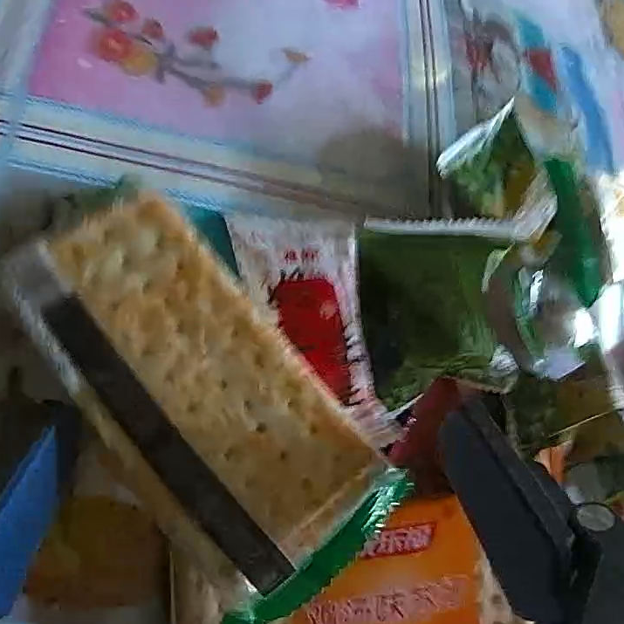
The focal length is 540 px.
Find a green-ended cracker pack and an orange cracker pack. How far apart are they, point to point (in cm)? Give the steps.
Green-ended cracker pack: pixel (195, 370), depth ≈ 11.1 cm
Orange cracker pack: pixel (387, 615), depth ≈ 11.9 cm
Difference across the image ≈ 8.7 cm
Depth difference = 11.9 - 11.1 = 0.8 cm
Straight-line distance = sqrt(difference across the image^2 + depth difference^2) = sqrt(8.7^2 + 0.8^2) = 8.7 cm
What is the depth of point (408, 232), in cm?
15.8
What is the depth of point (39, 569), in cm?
11.6
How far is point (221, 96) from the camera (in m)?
0.162
